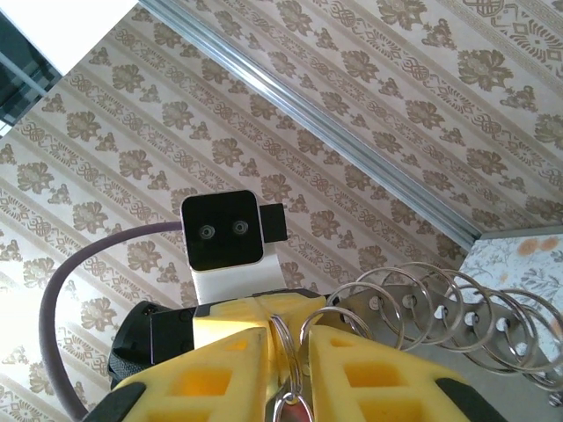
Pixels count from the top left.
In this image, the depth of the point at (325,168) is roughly 79.2 centimeters.
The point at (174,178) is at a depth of 73.9 centimeters.
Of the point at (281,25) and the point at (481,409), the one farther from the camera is the point at (281,25).
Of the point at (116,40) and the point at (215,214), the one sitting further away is the point at (116,40).
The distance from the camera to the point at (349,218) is 78.4 centimeters.
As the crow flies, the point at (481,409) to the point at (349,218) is 73.9 centimeters.
